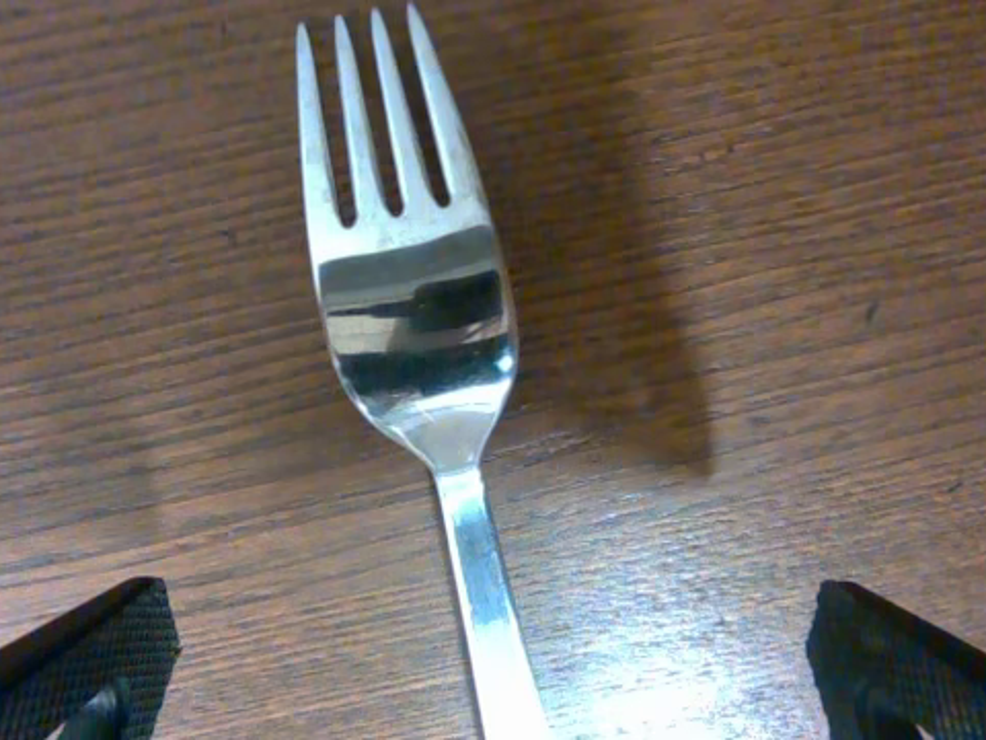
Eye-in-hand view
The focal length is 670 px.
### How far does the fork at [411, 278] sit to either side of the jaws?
It's 10 millimetres left.

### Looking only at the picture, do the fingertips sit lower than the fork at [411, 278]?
Yes.

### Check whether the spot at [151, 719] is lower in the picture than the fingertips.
Yes.

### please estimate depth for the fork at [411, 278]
The fork at [411, 278] sits about 90 millimetres away.

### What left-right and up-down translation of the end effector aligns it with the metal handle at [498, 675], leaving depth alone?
2 millimetres right and 25 millimetres down, roughly.

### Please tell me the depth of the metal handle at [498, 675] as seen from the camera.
Its depth is about 114 millimetres.

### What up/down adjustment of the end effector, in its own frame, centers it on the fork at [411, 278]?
Target offset 44 millimetres up.

